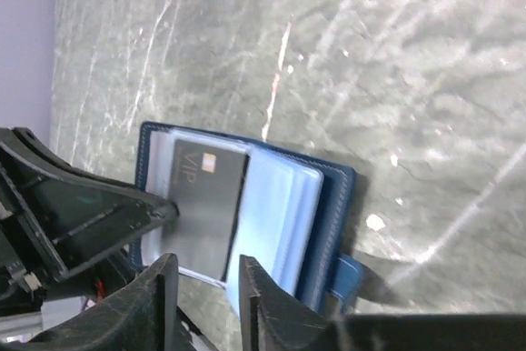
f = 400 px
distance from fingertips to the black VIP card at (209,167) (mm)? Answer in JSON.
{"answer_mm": 108}
